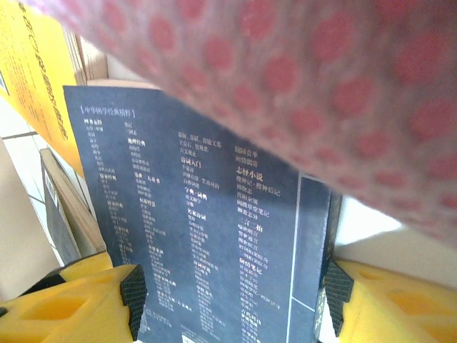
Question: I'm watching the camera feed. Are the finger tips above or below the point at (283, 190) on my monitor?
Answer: below

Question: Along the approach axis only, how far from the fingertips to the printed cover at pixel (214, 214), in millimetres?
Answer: 24

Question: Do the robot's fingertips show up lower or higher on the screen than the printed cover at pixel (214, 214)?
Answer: lower

